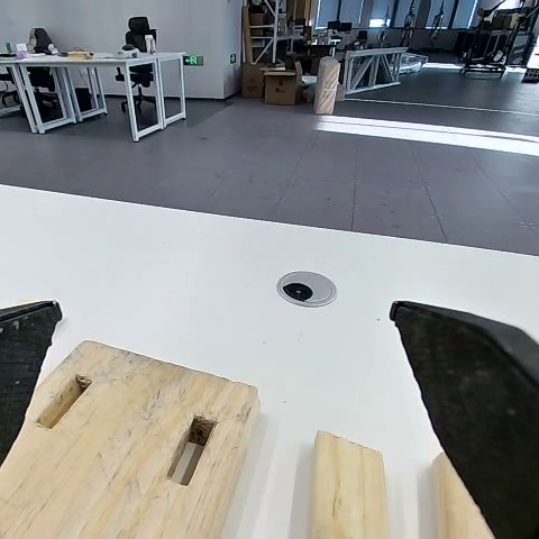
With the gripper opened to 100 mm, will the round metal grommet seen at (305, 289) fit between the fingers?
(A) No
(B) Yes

(B) Yes

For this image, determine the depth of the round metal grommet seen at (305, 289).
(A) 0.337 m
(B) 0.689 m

(A) 0.337 m

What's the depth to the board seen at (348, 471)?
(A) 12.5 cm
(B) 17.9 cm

(B) 17.9 cm

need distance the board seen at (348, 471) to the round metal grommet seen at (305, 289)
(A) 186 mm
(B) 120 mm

(A) 186 mm

